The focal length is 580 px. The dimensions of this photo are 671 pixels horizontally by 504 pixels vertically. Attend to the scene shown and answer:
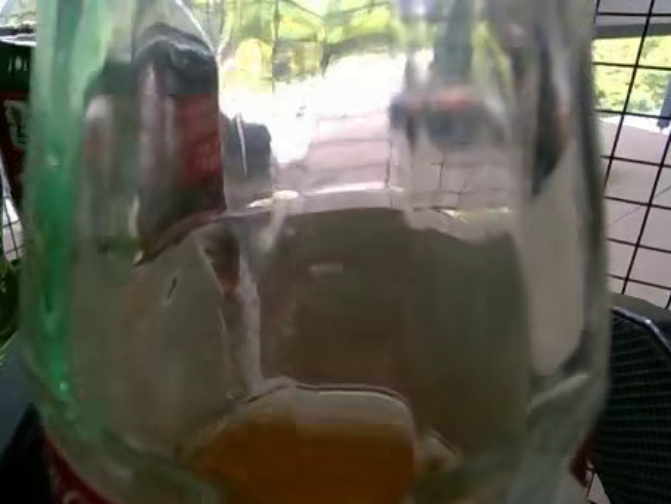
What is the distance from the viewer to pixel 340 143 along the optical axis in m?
0.093

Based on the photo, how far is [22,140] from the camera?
0.567ft

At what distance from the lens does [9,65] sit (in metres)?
0.167

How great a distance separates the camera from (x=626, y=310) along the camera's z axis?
77 millimetres

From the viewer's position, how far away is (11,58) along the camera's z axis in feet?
0.551
